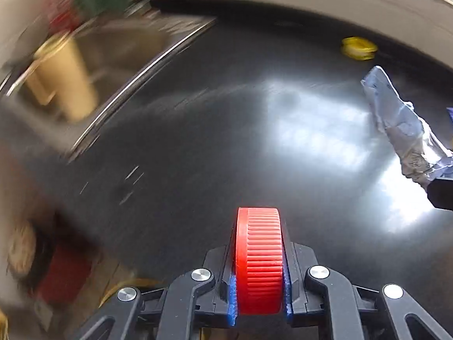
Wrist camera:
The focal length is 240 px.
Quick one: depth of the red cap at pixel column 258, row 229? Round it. The red cap at pixel column 258, row 229 appears at a camera distance of 0.10m.
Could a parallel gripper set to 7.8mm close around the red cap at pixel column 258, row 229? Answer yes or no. no
